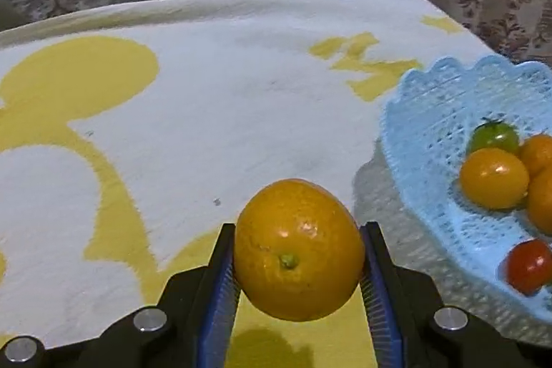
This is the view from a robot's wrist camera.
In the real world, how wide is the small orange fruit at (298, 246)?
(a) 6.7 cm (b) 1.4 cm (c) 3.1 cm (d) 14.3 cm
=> (c)
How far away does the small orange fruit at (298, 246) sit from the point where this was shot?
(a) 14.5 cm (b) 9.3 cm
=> (b)
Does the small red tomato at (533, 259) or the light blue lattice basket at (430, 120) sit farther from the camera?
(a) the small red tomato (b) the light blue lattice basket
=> (b)
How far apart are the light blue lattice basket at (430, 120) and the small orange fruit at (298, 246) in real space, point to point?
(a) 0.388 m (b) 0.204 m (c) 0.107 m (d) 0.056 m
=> (b)
